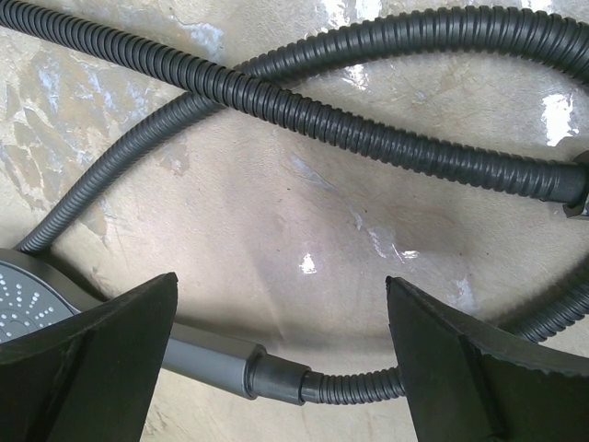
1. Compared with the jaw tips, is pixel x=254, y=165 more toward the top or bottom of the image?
Top
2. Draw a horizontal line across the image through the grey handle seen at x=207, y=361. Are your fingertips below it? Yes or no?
No
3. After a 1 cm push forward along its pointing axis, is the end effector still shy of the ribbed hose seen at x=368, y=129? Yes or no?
Yes
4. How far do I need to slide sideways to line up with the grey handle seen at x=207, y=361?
4.2 cm to the left
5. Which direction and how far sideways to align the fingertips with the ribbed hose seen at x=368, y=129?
3.3 cm to the right
